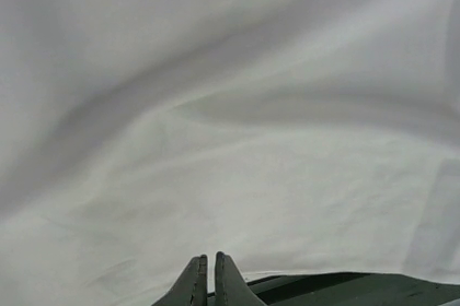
the cloth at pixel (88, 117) left or right of hand ... left
remaining stroke from the fingertips to the cloth ... 0.05 meters
